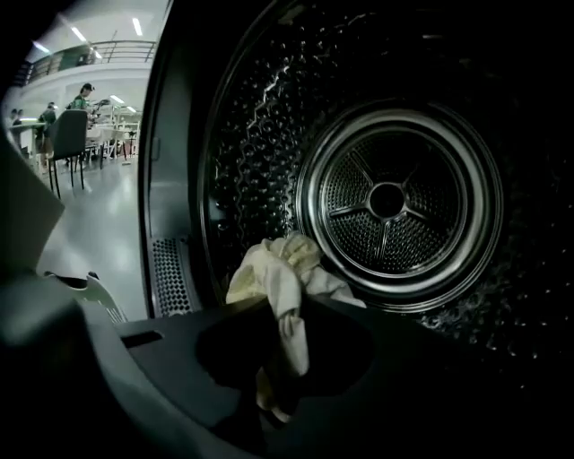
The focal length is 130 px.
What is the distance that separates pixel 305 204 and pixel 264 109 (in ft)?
1.03

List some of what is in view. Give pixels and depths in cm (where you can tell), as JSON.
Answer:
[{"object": "cream cloth", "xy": [274, 274]}, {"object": "drum", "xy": [386, 201], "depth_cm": 31.1}]

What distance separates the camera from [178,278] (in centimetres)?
13.3

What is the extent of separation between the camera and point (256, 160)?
341 mm

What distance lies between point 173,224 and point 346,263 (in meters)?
0.45

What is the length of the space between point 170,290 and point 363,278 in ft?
1.44

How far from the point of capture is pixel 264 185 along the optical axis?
386mm

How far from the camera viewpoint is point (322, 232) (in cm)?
45.9

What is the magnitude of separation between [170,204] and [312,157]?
0.41m

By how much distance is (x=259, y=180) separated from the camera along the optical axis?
0.37m

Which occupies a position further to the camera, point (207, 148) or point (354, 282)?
point (354, 282)

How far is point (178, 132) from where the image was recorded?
138 mm

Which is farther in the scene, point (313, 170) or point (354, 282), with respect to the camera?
point (313, 170)

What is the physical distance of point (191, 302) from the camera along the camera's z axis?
0.12 metres

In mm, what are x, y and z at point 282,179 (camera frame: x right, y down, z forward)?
(-13, -153, 427)

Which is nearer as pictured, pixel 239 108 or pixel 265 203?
pixel 239 108

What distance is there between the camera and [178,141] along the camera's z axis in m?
0.15

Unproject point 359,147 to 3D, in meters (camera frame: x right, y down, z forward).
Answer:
(0.223, -0.241, 0.347)
